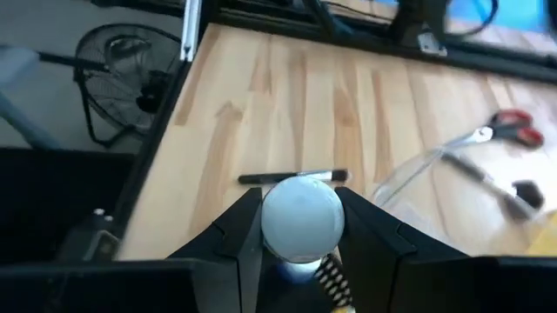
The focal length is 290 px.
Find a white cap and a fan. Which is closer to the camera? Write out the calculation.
White cap: pixel (302, 213), depth ≈ 9.0 cm
Fan: pixel (132, 50), depth ≈ 95.5 cm
Compare the depths: 9.0 < 95.5
Closer: white cap
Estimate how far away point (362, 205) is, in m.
0.09
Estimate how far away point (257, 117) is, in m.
0.41
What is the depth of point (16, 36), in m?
1.53
